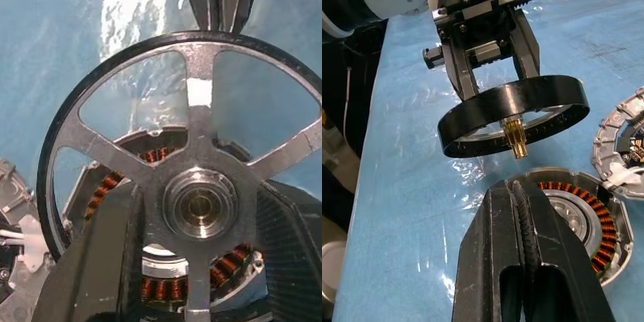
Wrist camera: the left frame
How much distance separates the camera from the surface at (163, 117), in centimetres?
24.3 cm
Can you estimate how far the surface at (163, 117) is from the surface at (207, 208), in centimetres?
14.7 cm
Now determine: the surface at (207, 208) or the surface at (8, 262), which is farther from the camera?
the surface at (8, 262)
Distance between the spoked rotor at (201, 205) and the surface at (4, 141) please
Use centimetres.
18.3 cm
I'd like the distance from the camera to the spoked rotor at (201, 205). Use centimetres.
10.2 cm
